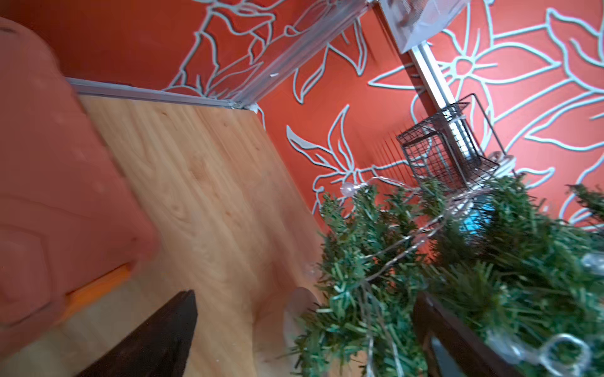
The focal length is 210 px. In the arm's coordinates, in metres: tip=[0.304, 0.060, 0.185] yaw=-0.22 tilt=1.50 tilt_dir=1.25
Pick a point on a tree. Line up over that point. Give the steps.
Tree: at (424, 277)
Where the gripper would land: below the picture
Gap right in the picture ≈ 0.113 m
Gap up in the picture ≈ 0.056 m
Picture right, in the arm's axes = (cos(yaw), sin(yaw)) = (cos(-0.22), sin(-0.22)) = (0.976, -0.218)
Picture up, in the arm's axes = (-sin(yaw), cos(yaw)) = (0.218, 0.976)
Move = gap right × picture right + gap up × picture up = 0.113 × (0.976, -0.218) + 0.056 × (0.218, 0.976) = (0.122, 0.030) m
Target = tip + move = (0.304, 0.060) + (0.122, 0.030) = (0.426, 0.090) m
Distance to move = √(0.122² + 0.030²) = 0.126 m
Already lined up (within 0.02 m)? 0.126 ≥ 0.02, so no
